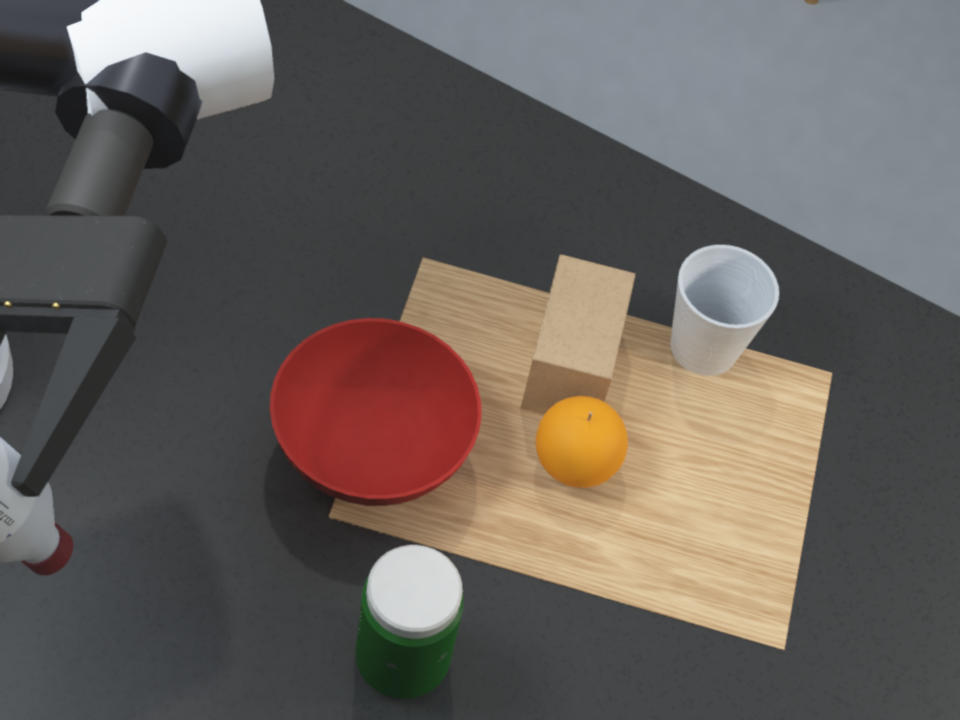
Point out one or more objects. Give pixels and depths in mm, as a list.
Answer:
- cup (721, 298): 1406 mm
- box (578, 334): 1318 mm

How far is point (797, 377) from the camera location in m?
1.41

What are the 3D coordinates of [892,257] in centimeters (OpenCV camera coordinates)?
(64.5, -16.0, 258.7)

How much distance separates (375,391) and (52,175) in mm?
356

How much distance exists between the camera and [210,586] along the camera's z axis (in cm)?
124.7

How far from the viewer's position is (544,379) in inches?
51.96

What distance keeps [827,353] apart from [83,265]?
0.71 meters

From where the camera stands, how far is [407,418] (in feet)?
4.40

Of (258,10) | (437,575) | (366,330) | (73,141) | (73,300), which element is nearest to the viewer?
(73,300)

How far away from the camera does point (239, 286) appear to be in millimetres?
1400

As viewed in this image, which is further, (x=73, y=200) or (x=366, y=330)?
(x=366, y=330)

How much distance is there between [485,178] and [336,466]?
33.2cm

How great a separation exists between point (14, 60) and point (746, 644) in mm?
685

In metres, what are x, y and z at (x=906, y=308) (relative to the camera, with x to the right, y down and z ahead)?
(0.378, -0.046, 1.467)

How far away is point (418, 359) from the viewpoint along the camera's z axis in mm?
1336

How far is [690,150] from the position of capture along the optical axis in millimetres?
2663

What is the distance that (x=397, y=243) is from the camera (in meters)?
1.44

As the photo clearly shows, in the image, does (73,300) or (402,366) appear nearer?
(73,300)
